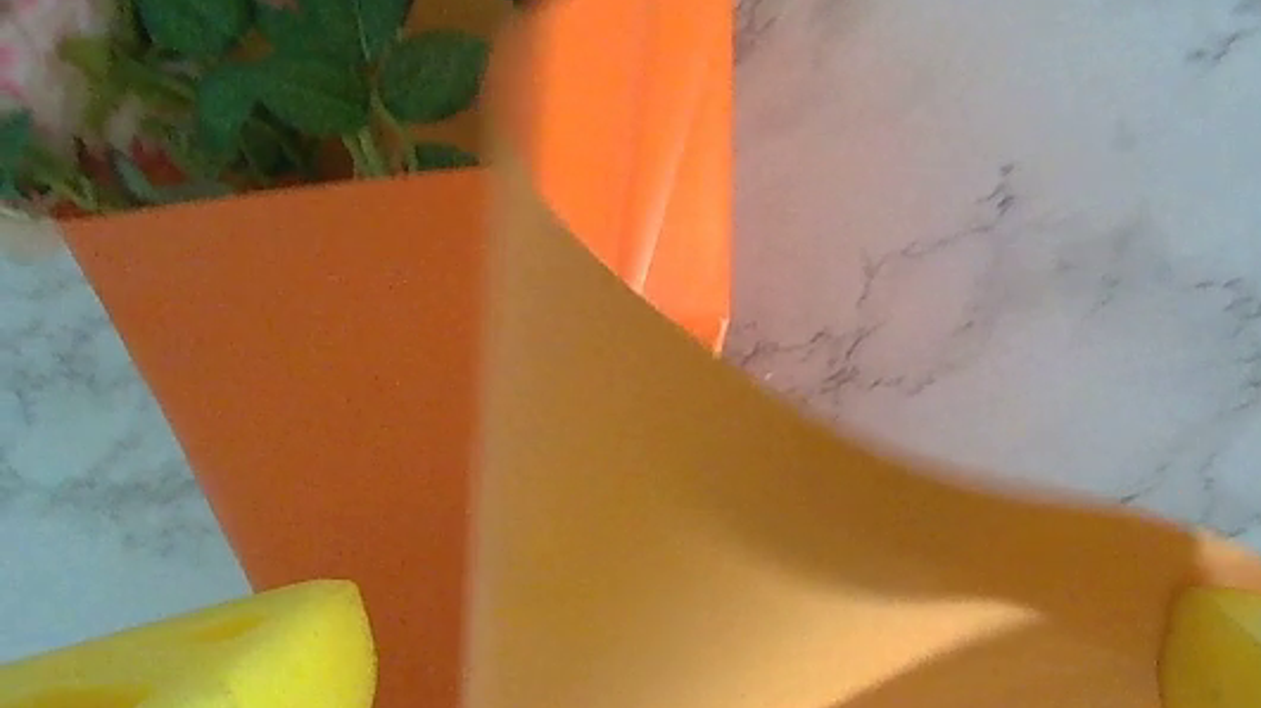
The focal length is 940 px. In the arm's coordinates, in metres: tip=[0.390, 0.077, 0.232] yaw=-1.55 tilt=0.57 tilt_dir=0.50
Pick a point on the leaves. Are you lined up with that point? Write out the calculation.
Leaves: at (288, 8)
Spot straight below the gripper: (959, 430)
Offset right in the picture ≈ -0.226 m
Offset up in the picture ≈ 0.144 m
Picture right, in the arm's axes = (cos(yaw), sin(yaw)) = (cos(-1.55), sin(-1.55)) = (0.021, -1.000)
Picture up, in the arm's axes = (-sin(yaw), cos(yaw)) = (1.000, 0.021)
Move = offset right × picture right + offset up × picture up = -0.226 × (0.021, -1.000) + 0.144 × (1.000, 0.021) = (0.139, 0.229) m
New position = tip + move = (0.390, 0.077) + (0.139, 0.229) = (0.529, 0.306) m
Distance to move = √(0.139² + 0.229²) = 0.268 m
Lined up (within 0.02 m)? 0.268 ≥ 0.02, so no
